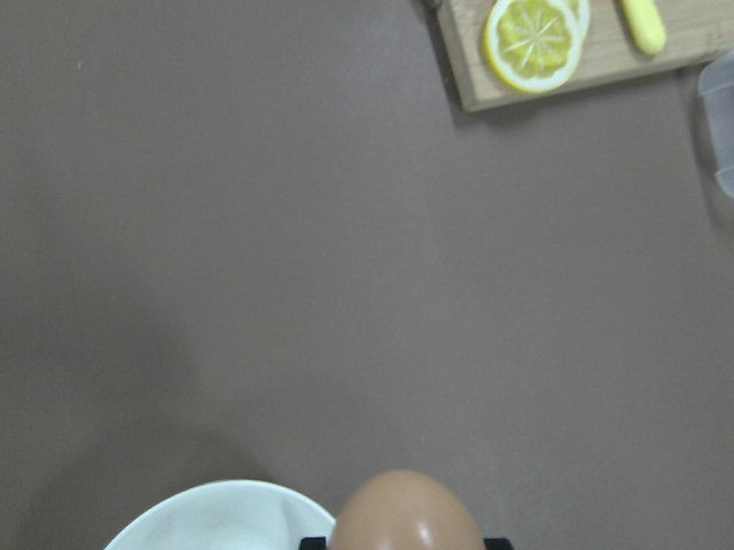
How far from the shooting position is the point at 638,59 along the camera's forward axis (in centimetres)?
33.7

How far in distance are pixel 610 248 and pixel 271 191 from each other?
0.21m

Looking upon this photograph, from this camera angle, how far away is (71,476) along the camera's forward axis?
240mm

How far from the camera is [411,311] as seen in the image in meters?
0.29

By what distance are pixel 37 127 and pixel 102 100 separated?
0.03 meters

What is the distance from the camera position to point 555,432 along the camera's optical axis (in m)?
0.32

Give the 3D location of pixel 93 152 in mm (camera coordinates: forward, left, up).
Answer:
(256, 132, 60)

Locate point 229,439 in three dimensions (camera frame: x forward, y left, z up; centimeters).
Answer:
(26.0, 6.7, -7.9)

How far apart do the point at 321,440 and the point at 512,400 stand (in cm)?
11.3

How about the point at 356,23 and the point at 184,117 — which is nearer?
the point at 184,117

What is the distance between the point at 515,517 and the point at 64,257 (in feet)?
0.90

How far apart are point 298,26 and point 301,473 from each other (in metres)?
0.24

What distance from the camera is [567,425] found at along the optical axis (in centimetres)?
31.8

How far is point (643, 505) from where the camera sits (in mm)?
331

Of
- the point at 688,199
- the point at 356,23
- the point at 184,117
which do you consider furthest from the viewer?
the point at 688,199

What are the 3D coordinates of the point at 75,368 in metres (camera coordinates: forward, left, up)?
(0.244, 0.134, -0.041)

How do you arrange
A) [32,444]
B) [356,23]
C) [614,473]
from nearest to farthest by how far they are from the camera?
1. [32,444]
2. [356,23]
3. [614,473]

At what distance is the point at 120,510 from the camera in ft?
0.80

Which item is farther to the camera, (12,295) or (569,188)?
(569,188)

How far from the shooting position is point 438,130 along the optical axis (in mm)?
310

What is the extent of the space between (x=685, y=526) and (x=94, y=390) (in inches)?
14.12

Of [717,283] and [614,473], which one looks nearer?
[614,473]

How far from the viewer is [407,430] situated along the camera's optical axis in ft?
0.94
